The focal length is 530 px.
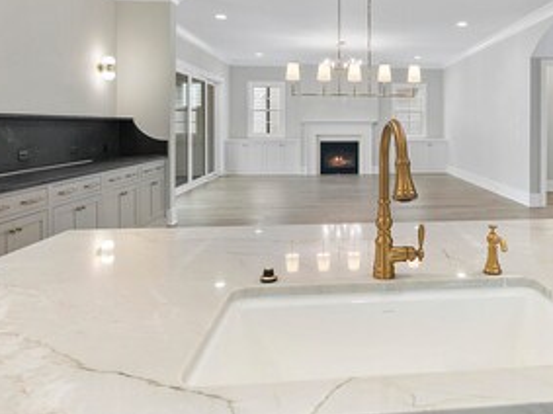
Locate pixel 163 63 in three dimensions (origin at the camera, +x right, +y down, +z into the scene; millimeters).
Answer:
(-1260, -1695, 6372)

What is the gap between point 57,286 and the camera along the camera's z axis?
138 centimetres

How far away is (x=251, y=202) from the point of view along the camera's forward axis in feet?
27.4

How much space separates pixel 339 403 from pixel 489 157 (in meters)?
9.07

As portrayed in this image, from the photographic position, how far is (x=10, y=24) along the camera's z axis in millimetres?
4462

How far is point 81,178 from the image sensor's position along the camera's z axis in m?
4.42

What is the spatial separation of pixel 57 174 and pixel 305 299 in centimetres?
375

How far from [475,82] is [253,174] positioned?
5.35 meters

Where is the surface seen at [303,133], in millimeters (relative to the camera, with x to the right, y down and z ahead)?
(693, -1726, 12301)

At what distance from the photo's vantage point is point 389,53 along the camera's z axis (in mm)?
10412

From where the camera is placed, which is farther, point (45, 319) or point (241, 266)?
point (241, 266)

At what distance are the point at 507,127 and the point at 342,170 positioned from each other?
16.6 feet

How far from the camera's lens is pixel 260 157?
12399 mm

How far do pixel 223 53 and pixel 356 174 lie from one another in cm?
403

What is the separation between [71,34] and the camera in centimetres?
544

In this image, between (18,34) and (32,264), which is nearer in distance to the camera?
(32,264)

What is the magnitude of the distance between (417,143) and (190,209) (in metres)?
6.09

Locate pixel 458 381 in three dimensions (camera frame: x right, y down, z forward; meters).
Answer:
(0.27, 0.25, 0.79)

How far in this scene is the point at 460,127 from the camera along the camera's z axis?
10739mm

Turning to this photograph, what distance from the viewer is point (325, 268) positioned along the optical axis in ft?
4.67

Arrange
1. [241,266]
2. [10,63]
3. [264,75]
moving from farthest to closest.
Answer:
1. [264,75]
2. [10,63]
3. [241,266]

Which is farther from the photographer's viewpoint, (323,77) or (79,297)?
(323,77)

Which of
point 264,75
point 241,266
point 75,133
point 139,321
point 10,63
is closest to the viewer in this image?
point 139,321
